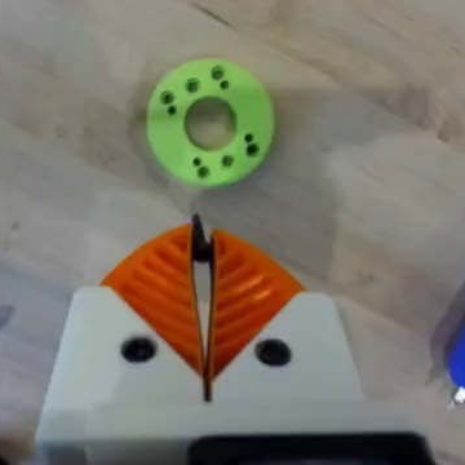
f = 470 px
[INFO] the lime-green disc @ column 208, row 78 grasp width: 9 centimeters
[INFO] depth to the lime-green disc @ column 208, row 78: 32 centimeters
